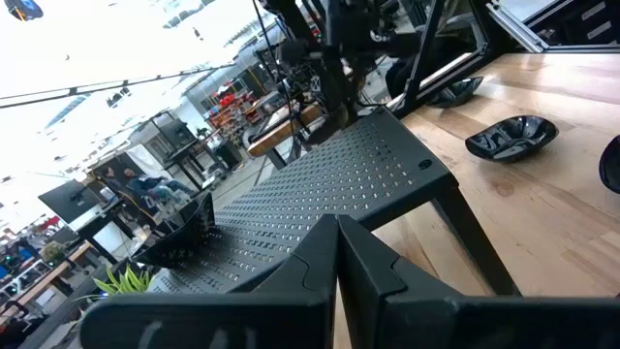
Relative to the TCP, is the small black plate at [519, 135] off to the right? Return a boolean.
true
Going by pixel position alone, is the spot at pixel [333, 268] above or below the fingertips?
The spot at pixel [333, 268] appears below the fingertips in the photo.
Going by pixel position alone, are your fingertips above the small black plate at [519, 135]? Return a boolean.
False.
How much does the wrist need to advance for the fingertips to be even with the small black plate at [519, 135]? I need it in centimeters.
Still 27.2 cm.
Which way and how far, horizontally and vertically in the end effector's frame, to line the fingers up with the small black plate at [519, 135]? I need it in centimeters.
It's 23.6 cm to the right and 2.4 cm down.
